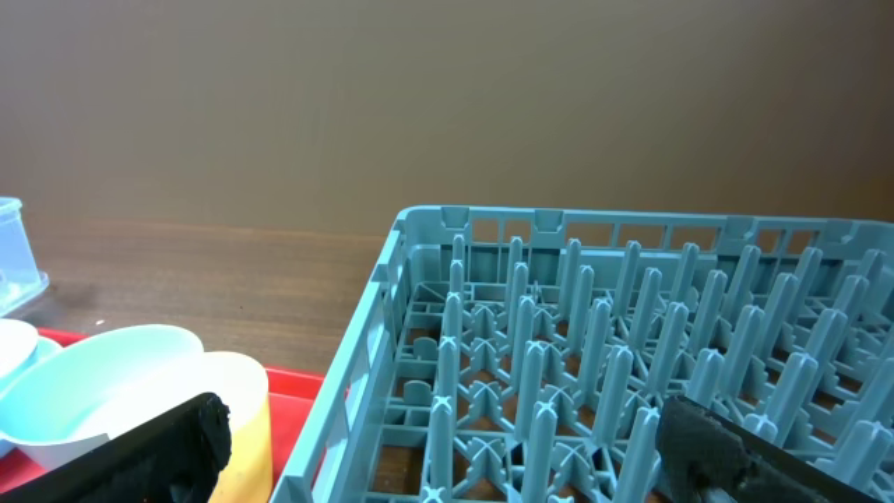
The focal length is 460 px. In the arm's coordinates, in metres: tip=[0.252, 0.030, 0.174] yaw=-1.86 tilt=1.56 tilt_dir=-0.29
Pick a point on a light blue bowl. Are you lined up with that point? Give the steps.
Light blue bowl: at (60, 390)
Going straight down, the gripper lands: below the picture
Gap right in the picture ≈ -0.277 m
Gap up in the picture ≈ 0.176 m
Picture right, in the arm's axes = (cos(yaw), sin(yaw)) = (cos(-1.86), sin(-1.86)) = (-0.285, -0.958)
Picture up, in the arm's axes = (-sin(yaw), cos(yaw)) = (0.958, -0.285)
Move = gap right × picture right + gap up × picture up = -0.277 × (-0.285, -0.958) + 0.176 × (0.958, -0.285) = (0.248, 0.215) m
Goal = tip + move = (0.252, 0.030) + (0.248, 0.215) = (0.500, 0.245) m
Distance to move = √(0.248² + 0.215²) = 0.328 m
Lined up (within 0.02 m)? 0.328 ≥ 0.02, so no
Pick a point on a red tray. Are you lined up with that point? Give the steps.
Red tray: at (296, 384)
Going straight down, the gripper lands: below the picture
Gap right in the picture ≈ -0.117 m
Gap up in the picture ≈ 0.209 m
Picture right, in the arm's axes = (cos(yaw), sin(yaw)) = (cos(-1.86), sin(-1.86)) = (-0.285, -0.958)
Picture up, in the arm's axes = (-sin(yaw), cos(yaw)) = (0.958, -0.285)
Move = gap right × picture right + gap up × picture up = -0.117 × (-0.285, -0.958) + 0.209 × (0.958, -0.285) = (0.234, 0.053) m
Goal = tip + move = (0.252, 0.030) + (0.234, 0.053) = (0.486, 0.083) m
Distance to move = √(0.234² + 0.053²) = 0.240 m
Lined up (within 0.02 m)? 0.240 ≥ 0.02, so no
